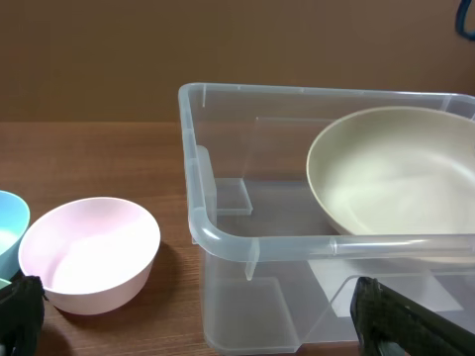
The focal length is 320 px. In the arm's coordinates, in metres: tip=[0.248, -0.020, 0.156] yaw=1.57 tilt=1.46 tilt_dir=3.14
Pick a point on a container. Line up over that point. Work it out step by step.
Container: at (209, 222)
Going straight down, the gripper lands: below the image
Offset right in the image ≈ 0.008 m
Offset up in the image ≈ 0.073 m
Image right, in the arm's axes = (cos(yaw), sin(yaw)) = (cos(1.57), sin(1.57)) = (0.001, 1.000)
Image up, in the arm's axes = (-sin(yaw), cos(yaw)) = (-1.000, 0.001)
Move = offset right * image right + offset up * image up = 0.008 * (0.001, 1.000) + 0.073 * (-1.000, 0.001) = (-0.073, 0.008) m
New position = tip + move = (0.248, -0.020) + (-0.073, 0.008) = (0.175, -0.012) m
Length of the move = sqrt((-0.073)^2 + 0.008^2) = 0.073 m
Lined up to begin with (within 0.02 m)? 0.073 >= 0.02, so no
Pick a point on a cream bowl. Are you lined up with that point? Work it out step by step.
Cream bowl: at (397, 168)
Going straight down, the gripper lands: below the image
Offset right in the image ≈ 0.241 m
Offset up in the image ≈ 0.267 m
Image right, in the arm's axes = (cos(yaw), sin(yaw)) = (cos(1.57), sin(1.57)) = (0.001, 1.000)
Image up, in the arm's axes = (-sin(yaw), cos(yaw)) = (-1.000, 0.001)
Move = offset right * image right + offset up * image up = 0.241 * (0.001, 1.000) + 0.267 * (-1.000, 0.001) = (-0.267, 0.241) m
New position = tip + move = (0.248, -0.020) + (-0.267, 0.241) = (-0.019, 0.221) m
Length of the move = sqrt((-0.267)^2 + 0.241^2) = 0.360 m
Lined up (within 0.02 m)? 0.360 >= 0.02, so no
